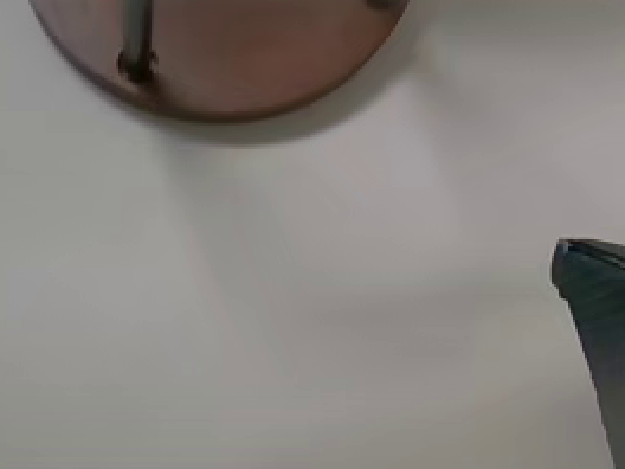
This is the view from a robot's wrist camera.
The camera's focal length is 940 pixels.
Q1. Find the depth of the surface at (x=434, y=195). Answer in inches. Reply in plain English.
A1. The camera sees the surface at (x=434, y=195) at a depth of 9.7 inches.

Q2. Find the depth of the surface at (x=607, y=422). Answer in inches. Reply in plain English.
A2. The camera sees the surface at (x=607, y=422) at a depth of 3.9 inches.

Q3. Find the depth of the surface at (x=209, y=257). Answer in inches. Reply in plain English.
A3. The camera sees the surface at (x=209, y=257) at a depth of 9.1 inches.

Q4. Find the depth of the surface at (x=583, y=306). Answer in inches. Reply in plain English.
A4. The camera sees the surface at (x=583, y=306) at a depth of 4.1 inches.

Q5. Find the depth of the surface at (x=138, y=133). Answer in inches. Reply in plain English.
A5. The camera sees the surface at (x=138, y=133) at a depth of 9.0 inches.

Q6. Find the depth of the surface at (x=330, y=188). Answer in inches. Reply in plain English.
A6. The camera sees the surface at (x=330, y=188) at a depth of 9.4 inches.

